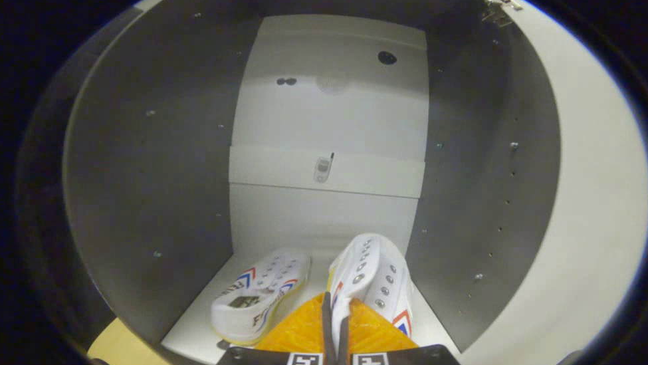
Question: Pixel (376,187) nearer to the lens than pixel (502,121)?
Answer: no

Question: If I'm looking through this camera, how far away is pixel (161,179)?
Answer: 18.7 centimeters

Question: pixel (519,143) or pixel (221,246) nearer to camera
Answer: pixel (519,143)

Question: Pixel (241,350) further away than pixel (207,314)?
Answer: no

